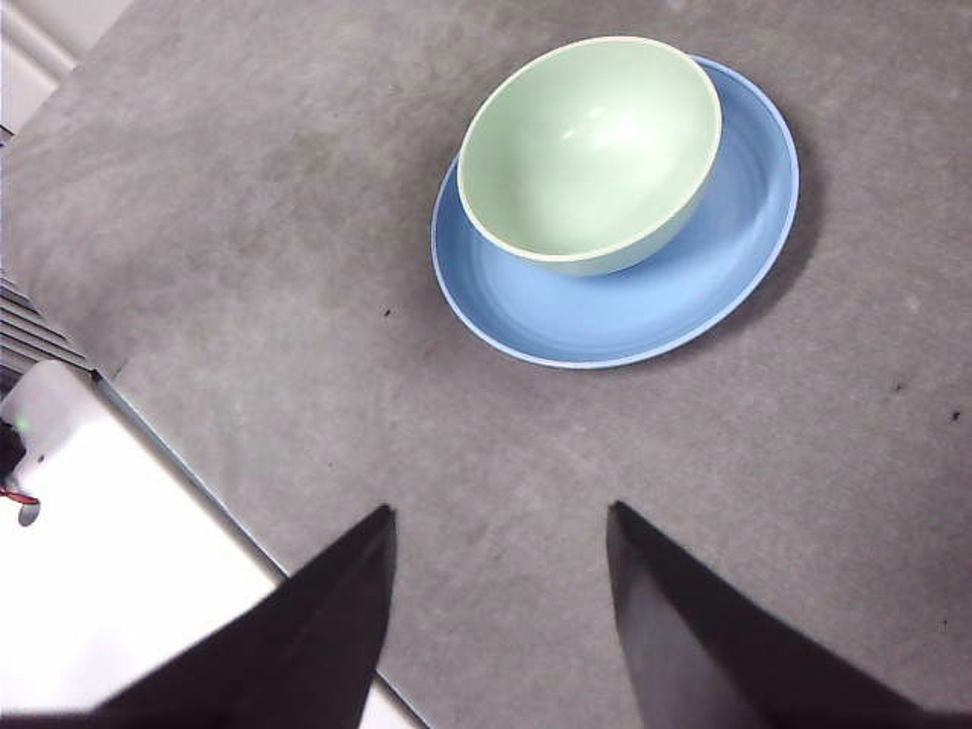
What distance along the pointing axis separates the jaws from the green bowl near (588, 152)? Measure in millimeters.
That'd be 320 millimeters.
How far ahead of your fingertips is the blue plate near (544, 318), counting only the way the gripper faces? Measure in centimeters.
Around 26.4 centimeters forward.
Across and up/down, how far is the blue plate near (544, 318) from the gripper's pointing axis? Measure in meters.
The gripper should go 0.026 meters right and 0.044 meters down.
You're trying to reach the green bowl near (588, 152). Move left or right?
Right, judging by the image.
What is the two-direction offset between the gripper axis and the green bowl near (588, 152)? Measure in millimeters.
To line the gripper up with the green bowl near (588, 152) in its own frame, it should move 53 millimeters right and 41 millimeters up.
